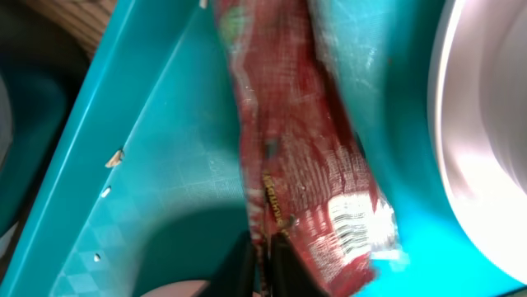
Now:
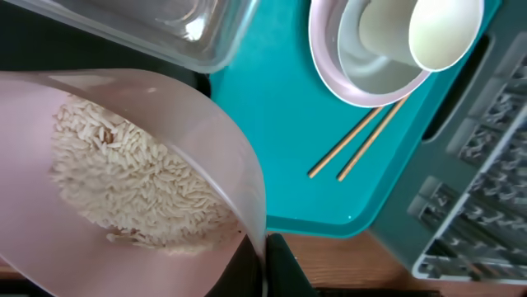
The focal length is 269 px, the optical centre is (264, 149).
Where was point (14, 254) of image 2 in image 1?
out of view
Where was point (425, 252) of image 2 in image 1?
out of view
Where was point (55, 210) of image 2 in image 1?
out of view
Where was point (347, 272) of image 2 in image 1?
out of view
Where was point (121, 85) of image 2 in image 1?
moved
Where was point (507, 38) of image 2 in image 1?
out of view
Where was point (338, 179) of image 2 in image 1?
out of view
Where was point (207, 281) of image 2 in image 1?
out of view
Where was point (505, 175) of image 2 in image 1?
out of view
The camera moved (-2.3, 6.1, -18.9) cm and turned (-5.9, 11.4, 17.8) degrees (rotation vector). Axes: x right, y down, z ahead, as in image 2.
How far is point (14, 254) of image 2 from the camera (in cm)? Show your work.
Same point in image 1: out of view, so can't triangulate
Estimated depth ≈ 10.9 cm
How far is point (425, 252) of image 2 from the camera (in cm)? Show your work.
Same point in image 1: out of view, so can't triangulate
Estimated depth ≈ 34.5 cm
